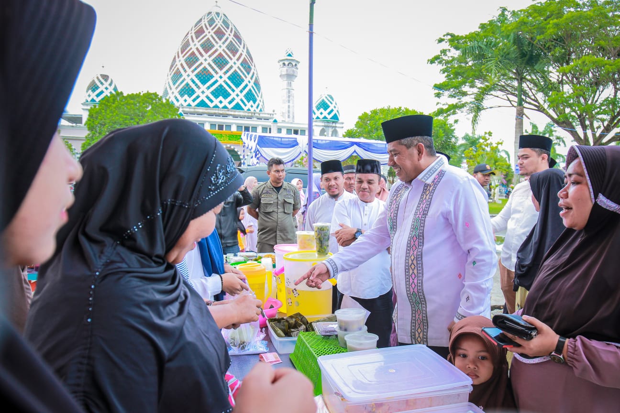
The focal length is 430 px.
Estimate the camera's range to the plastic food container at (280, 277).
7 ft.
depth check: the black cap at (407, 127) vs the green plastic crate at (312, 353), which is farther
The black cap.
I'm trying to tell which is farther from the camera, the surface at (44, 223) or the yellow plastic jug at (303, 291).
The yellow plastic jug at (303, 291).
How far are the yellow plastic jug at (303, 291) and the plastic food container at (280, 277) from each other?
1 ft.
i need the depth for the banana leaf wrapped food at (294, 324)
5 ft.
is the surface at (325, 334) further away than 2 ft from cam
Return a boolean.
True
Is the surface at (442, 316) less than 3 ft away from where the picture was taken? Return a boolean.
False
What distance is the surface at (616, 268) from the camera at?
4 ft.
